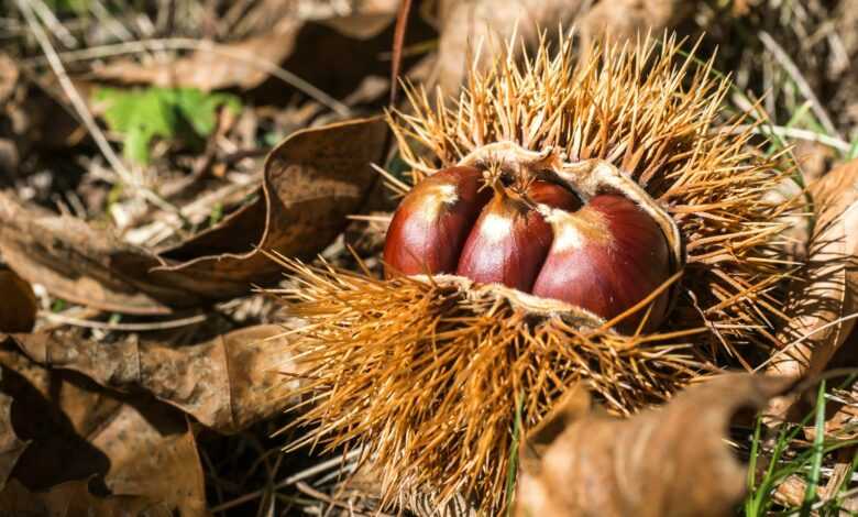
I want the one farther from the camera, the dried leaf seen at x=185, y=371 or the open chestnut husk seen at x=543, y=266. -> The dried leaf.
